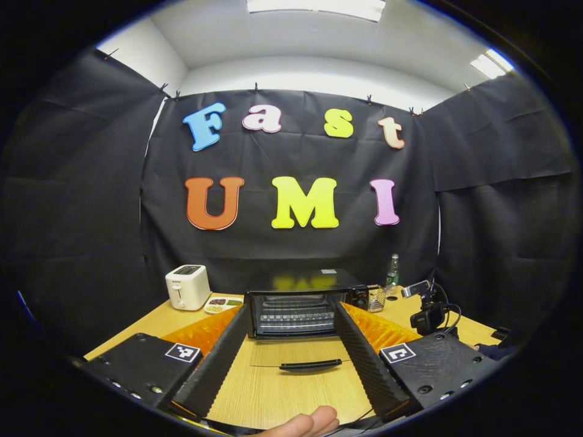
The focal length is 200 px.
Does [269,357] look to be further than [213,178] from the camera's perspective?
No

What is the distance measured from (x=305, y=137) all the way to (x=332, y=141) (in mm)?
148

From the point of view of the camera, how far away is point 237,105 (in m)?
0.963

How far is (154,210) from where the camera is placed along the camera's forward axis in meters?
0.781

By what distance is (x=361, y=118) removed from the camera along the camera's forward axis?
990mm

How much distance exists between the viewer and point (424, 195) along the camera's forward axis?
0.929 m

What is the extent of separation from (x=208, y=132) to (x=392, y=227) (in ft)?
3.831

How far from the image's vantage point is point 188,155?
87.8cm

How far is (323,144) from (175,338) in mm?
1065

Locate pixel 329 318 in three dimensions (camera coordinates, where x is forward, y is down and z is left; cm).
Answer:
(49.3, 33.3, -11.1)

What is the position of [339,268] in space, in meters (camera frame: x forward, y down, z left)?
(0.892, 0.276, -0.231)

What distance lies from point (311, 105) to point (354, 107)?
28.5 centimetres

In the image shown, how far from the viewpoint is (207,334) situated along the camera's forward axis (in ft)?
0.286

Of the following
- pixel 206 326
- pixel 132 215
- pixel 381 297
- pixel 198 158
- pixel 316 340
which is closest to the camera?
pixel 206 326

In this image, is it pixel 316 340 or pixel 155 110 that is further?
pixel 155 110

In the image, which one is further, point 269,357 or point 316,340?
point 316,340

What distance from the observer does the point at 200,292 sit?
0.606m

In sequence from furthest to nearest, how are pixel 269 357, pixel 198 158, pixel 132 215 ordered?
pixel 198 158
pixel 132 215
pixel 269 357

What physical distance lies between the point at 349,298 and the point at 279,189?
0.665 m

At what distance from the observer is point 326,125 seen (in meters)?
0.979

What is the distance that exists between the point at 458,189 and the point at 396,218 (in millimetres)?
431

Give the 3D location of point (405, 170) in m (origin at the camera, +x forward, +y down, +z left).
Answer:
(0.935, -0.312, -0.643)

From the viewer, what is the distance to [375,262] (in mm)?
907
